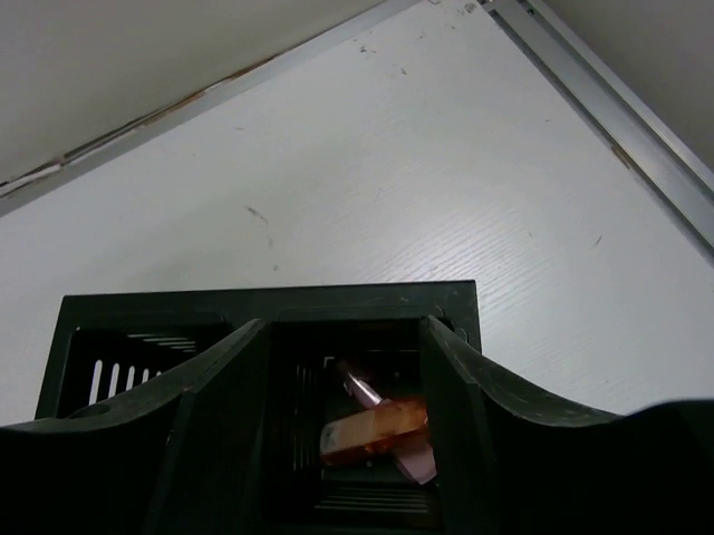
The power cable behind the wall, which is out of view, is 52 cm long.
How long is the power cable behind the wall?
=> The power cable is 52 cm long.
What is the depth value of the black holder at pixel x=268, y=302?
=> 7.3 inches.
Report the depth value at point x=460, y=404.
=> 3.3 inches.
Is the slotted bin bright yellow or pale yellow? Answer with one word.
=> Black
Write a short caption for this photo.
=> A gripper reaches over a dark divided bin with a couple of small items inside, on a scuffed white surface.
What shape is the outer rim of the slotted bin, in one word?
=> Rectangular
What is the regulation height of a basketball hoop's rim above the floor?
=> A regulation basketball rim is 10 feet, or about 3.05 metres, above the floor.
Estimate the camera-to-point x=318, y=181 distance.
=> 13.9 inches.
